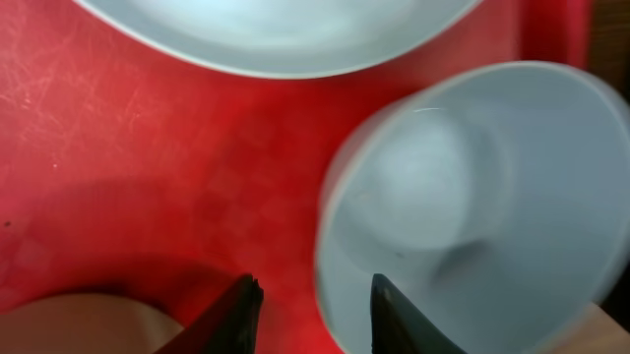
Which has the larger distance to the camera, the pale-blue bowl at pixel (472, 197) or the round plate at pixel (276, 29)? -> the pale-blue bowl
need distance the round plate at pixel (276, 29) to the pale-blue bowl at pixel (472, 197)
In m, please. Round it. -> about 0.11 m
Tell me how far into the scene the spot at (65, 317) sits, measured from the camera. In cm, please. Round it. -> about 12 cm
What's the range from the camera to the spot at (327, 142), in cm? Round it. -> about 14 cm
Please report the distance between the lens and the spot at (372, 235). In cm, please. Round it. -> about 15 cm
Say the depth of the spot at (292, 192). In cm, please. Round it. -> about 14 cm
